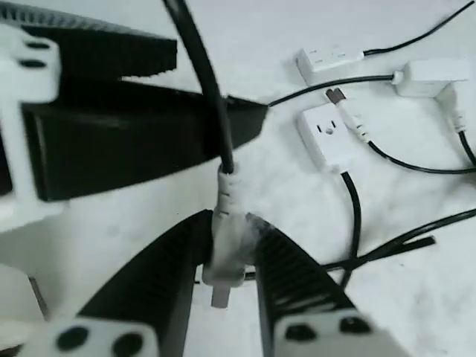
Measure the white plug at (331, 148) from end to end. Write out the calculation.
Real span ≈ 5.6 cm
Endpoints: (312, 108), (343, 172)
Span in pixels = √((343 − 312)² + (172 − 108)²) = 71 px
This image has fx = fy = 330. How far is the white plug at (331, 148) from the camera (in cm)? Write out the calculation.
Depth = focal length × real span ÷ span in pixels = 330 × 5.6 ÷ 71 = 26.0 cm
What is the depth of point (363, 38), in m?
0.328
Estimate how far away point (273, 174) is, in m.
0.261
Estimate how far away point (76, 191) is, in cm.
7.6
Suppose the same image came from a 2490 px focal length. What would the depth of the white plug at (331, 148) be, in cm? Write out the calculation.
Depth = focal length × real span ÷ span in pixels = 2490 × 5.6 ÷ 71 = 196.4 cm
